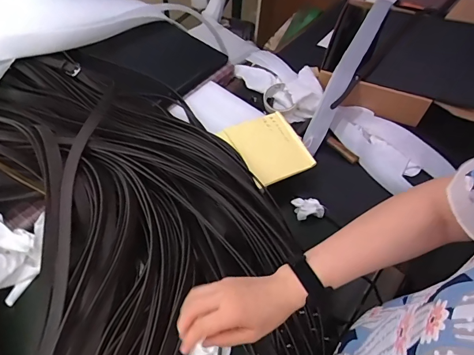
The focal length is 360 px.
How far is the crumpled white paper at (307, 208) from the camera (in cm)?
72.1
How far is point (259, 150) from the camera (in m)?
0.73
